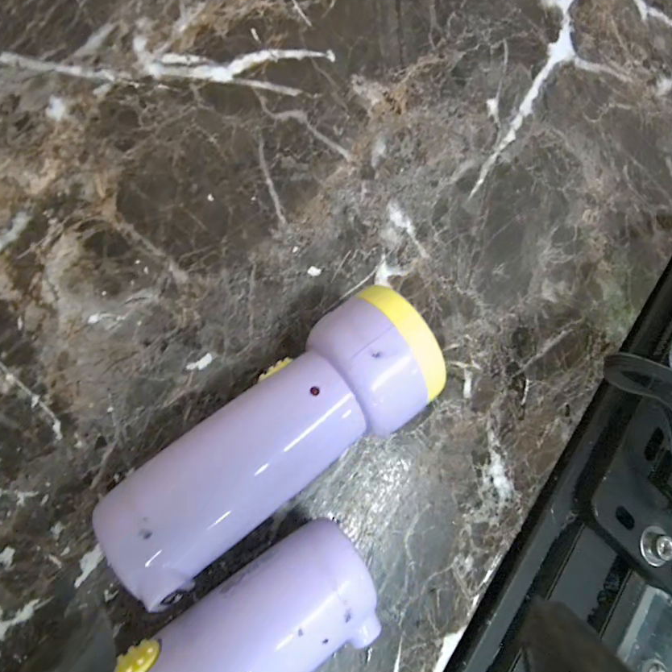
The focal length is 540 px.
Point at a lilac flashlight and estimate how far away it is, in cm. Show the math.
Position in the image: (365, 375)
Edge pixels: (108, 564), (426, 323)
Size in the image = sqrt((426 - 108)^2 + (564 - 323)^2) = 399 px
Real size: about 11.9 cm
Depth = focal length * real size / size in the image = 540 * 11.9 / 399 = 16.1 cm
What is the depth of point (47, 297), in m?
0.192
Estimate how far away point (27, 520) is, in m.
0.179
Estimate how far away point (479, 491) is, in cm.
22.7
